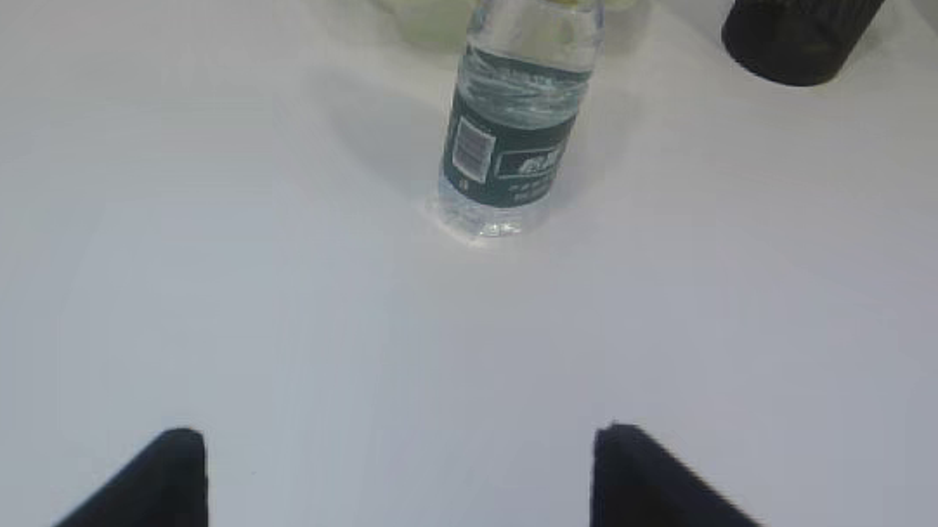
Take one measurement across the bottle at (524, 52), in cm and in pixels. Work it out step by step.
Actual size ≈ 5.7 cm
Opposite edges: (468, 35), (590, 74)
Apparent size = √((590 - 468)² + (74 - 35)²) = 128 px
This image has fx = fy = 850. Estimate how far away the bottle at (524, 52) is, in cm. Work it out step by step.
Distance = focal length × actual size / apparent size = 850 × 5.7 / 128 = 37.9 cm
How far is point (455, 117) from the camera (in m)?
0.411
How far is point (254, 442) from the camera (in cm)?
36.7
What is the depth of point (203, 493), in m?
0.118
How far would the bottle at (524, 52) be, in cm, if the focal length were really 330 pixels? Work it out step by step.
Distance = focal length × actual size / apparent size = 330 × 5.7 / 128 = 14.7 cm
